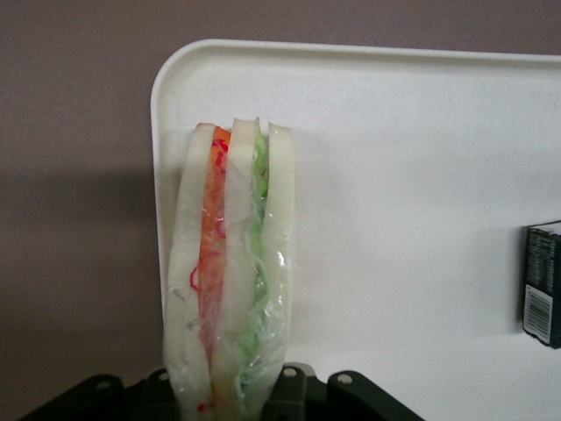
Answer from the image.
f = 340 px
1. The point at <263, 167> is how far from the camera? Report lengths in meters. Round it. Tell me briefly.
Approximately 0.12 meters.
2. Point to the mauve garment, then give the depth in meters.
I don't see any mauve garment in this image.
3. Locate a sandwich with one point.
<230, 289>
